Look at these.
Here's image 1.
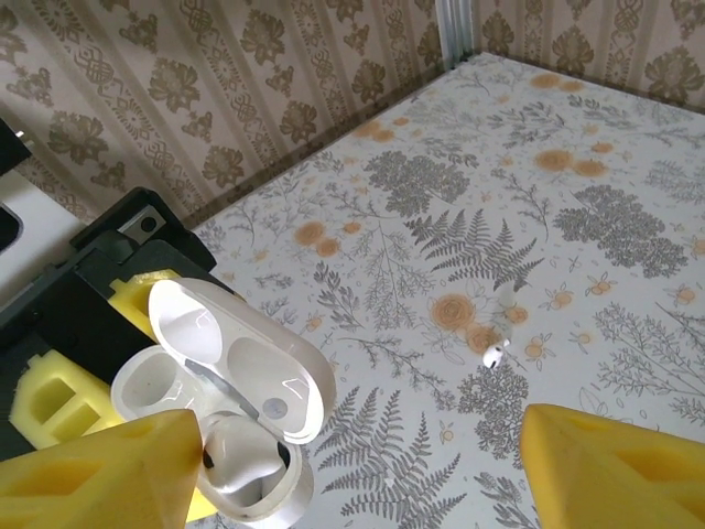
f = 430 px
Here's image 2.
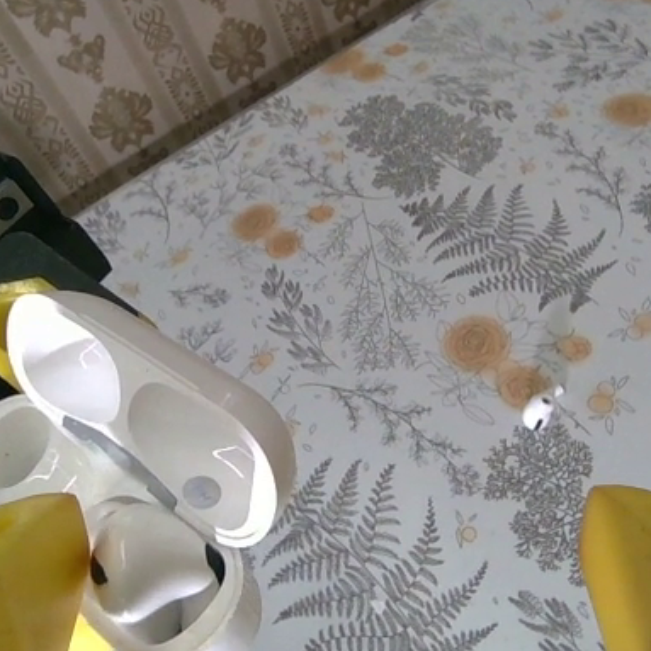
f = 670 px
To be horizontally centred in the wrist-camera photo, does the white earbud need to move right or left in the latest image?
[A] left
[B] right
B
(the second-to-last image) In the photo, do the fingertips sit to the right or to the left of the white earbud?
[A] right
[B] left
A
